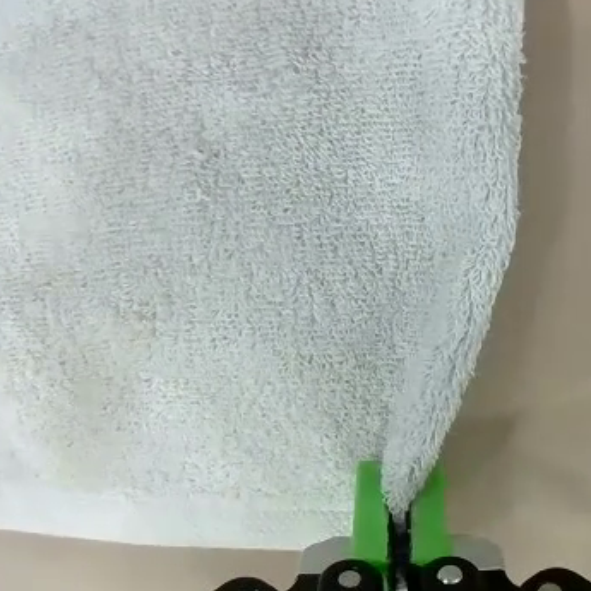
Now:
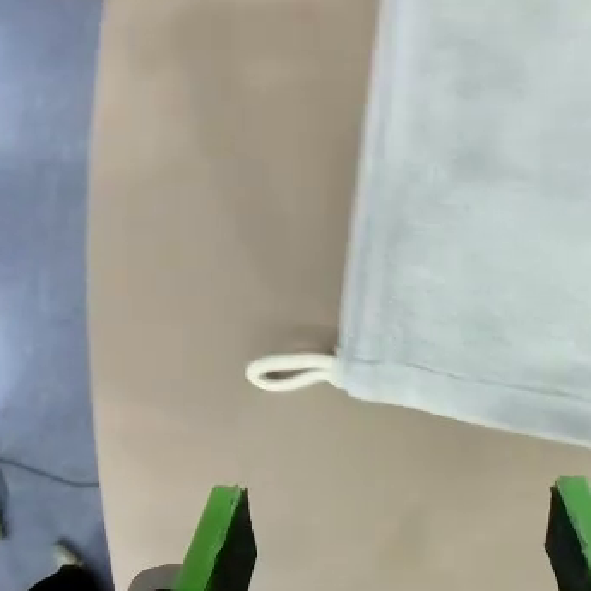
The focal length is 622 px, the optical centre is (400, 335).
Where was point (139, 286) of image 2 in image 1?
out of view
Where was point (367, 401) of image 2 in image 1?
out of view
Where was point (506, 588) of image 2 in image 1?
out of view
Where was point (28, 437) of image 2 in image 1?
out of view
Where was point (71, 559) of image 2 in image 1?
out of view
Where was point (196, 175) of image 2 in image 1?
out of view
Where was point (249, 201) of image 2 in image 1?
out of view
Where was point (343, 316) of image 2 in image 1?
out of view
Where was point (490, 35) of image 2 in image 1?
out of view
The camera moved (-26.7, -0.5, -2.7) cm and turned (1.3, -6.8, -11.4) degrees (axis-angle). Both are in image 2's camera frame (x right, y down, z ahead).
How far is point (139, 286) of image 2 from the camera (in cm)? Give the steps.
In image 1: out of view, so can't triangulate
Estimated depth: about 24.9 cm
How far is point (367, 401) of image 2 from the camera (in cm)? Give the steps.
In image 1: out of view, so can't triangulate
Estimated depth: about 24.3 cm
